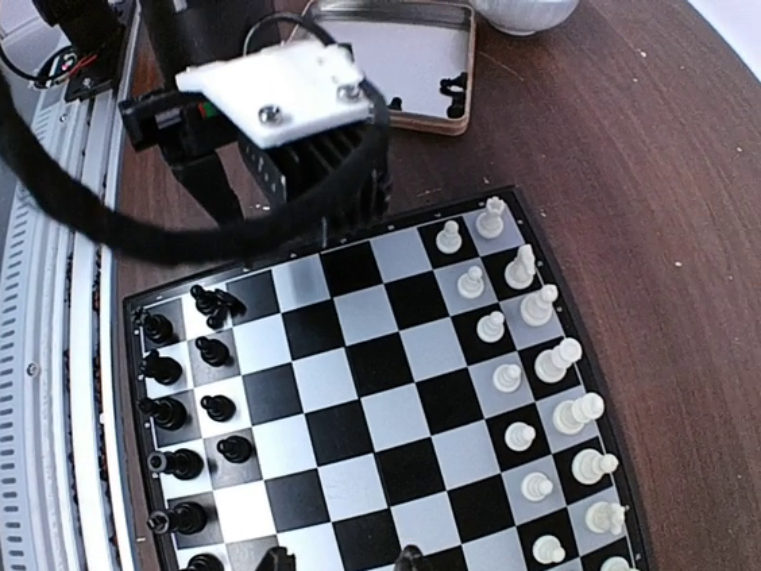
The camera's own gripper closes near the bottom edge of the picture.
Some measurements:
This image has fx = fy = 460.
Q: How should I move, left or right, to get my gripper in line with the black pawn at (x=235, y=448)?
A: Left
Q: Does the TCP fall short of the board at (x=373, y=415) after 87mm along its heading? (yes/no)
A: Yes
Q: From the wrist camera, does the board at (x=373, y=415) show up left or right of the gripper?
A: Right
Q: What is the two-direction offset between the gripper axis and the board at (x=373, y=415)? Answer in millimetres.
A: 18mm right and 61mm down
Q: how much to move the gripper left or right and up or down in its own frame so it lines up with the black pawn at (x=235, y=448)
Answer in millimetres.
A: 58mm left and 75mm down
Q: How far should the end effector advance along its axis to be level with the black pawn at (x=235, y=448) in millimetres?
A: 132mm
